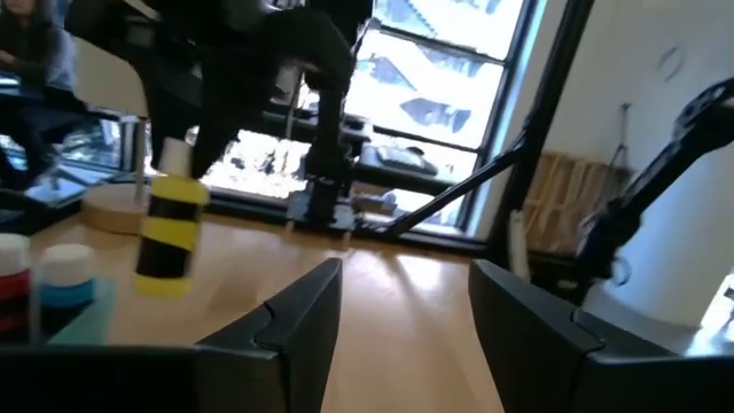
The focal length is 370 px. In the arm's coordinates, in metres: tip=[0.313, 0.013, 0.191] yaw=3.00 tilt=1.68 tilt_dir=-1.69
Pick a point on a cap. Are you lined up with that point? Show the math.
Cap: pixel (14, 242)
Spot straight below the gripper: below the picture
Offset right in the picture ≈ -0.249 m
Offset up in the picture ≈ 0.145 m
Picture right, in the arm's axes = (cos(yaw), sin(yaw)) = (cos(3.00), sin(3.00)) = (-0.990, 0.141)
Picture up, in the arm's axes = (-sin(yaw), cos(yaw)) = (-0.141, -0.990)
Move = offset right × picture right + offset up × picture up = -0.249 × (-0.990, 0.141) + 0.145 × (-0.141, -0.990) = (0.226, -0.179) m
Goal = tip + move = (0.313, 0.013) + (0.226, -0.179) = (0.539, -0.166) m
Length of the move = √(0.226² + (-0.179)²) = 0.288 m
Lined up (within 0.02 m)? 0.288 ≥ 0.02, so no
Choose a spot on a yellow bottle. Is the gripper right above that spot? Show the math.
Yellow bottle: pixel (179, 194)
Spot straight below the gripper: below the picture
Offset right in the picture ≈ -0.124 m
Offset up in the picture ≈ 0.119 m
Picture right, in the arm's axes = (cos(yaw), sin(yaw)) = (cos(3.00), sin(3.00)) = (-0.990, 0.141)
Picture up, in the arm's axes = (-sin(yaw), cos(yaw)) = (-0.141, -0.990)
Move = offset right × picture right + offset up × picture up = -0.124 × (-0.990, 0.141) + 0.119 × (-0.141, -0.990) = (0.106, -0.135) m
Goal = tip + move = (0.313, 0.013) + (0.106, -0.135) = (0.419, -0.122) m
Length of the move = √(0.106² + (-0.135)²) = 0.172 m
Lined up (within 0.02 m)? 0.172 ≥ 0.02, so no
